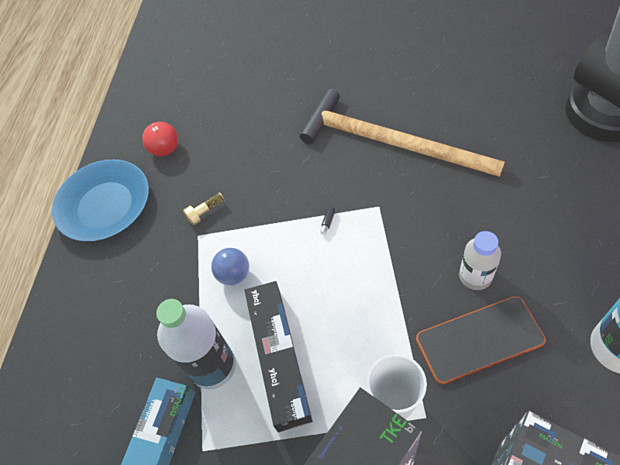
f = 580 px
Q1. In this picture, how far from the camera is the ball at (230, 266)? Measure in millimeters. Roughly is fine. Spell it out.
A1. eight hundred twenty-seven millimetres

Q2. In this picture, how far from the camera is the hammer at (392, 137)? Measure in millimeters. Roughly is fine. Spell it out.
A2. nine hundred fifty-seven millimetres

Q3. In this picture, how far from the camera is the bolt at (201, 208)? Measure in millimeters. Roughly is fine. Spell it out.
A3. nine hundred twenty-five millimetres

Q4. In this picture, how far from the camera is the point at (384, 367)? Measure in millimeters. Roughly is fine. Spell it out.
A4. seven hundred fifteen millimetres

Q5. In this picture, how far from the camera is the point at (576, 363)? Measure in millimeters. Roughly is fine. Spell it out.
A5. seven hundred fifty-seven millimetres

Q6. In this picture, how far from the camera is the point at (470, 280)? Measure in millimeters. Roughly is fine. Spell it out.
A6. eight hundred eight millimetres

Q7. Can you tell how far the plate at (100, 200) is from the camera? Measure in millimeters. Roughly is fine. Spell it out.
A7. nine hundred seventy-nine millimetres

